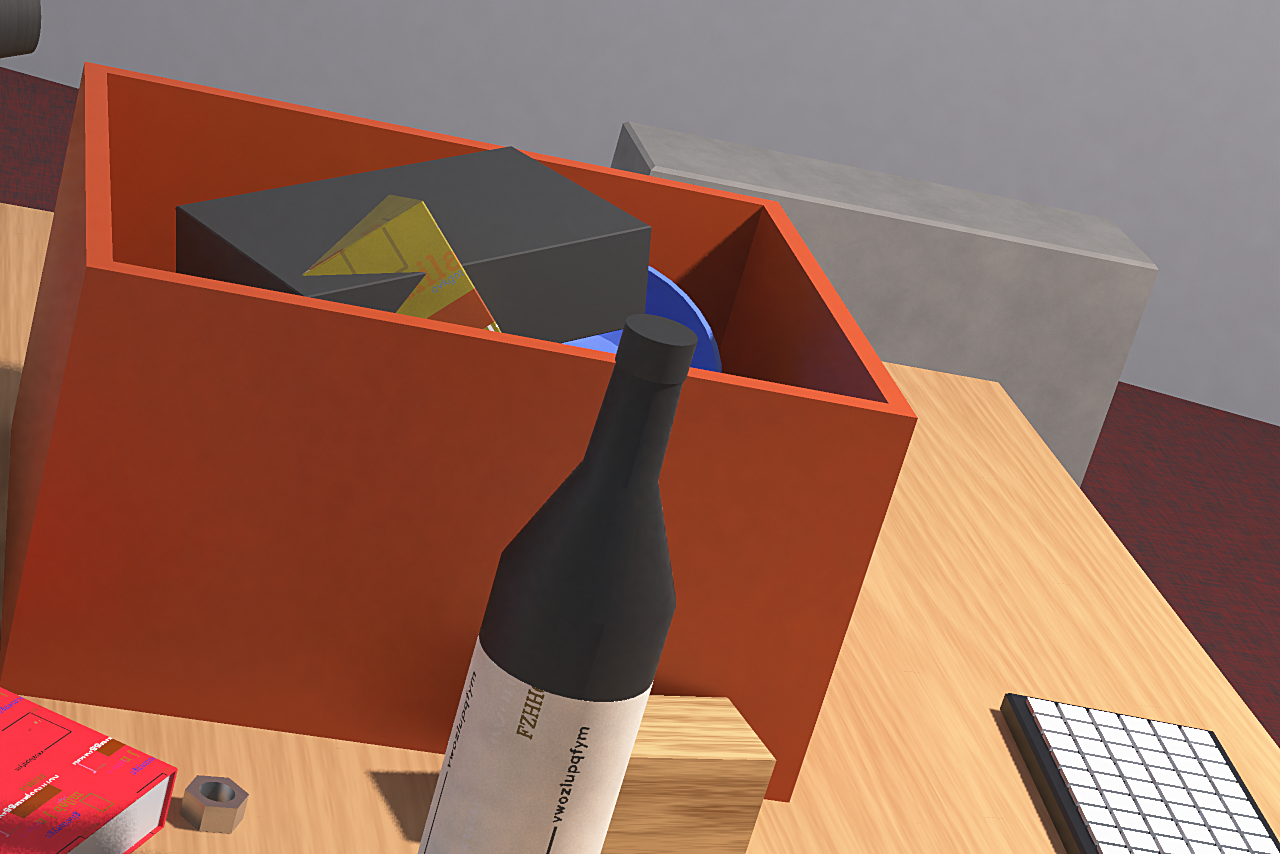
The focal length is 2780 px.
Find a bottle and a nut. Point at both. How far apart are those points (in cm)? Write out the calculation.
Bottle: at (571, 632), depth ≈ 112.3 cm
Nut: at (214, 804), depth ≈ 124.7 cm
Gap across the image ≈ 18.5 cm
Depth gap = 124.7 − 112.3 = 12.4 cm
Distance = √(gap across the image² + depth gap²) = √(18.5² + 12.4²) = 22.3 cm
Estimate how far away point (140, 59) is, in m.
4.644
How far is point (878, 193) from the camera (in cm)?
268.6
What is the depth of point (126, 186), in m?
1.519
